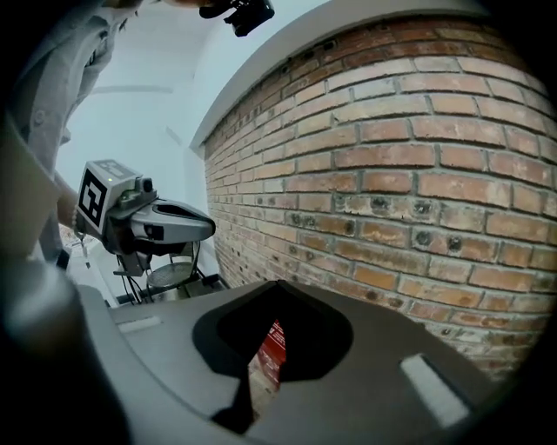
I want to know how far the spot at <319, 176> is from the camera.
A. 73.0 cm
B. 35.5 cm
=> B.
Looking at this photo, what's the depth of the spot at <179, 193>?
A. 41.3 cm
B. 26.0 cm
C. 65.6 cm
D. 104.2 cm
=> D.
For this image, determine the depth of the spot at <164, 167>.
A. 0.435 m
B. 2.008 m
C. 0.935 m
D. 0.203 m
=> C.
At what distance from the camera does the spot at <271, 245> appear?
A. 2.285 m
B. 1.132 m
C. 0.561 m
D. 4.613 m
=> C.
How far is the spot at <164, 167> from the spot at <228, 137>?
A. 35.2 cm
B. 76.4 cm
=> B.
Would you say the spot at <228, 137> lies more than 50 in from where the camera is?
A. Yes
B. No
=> B.
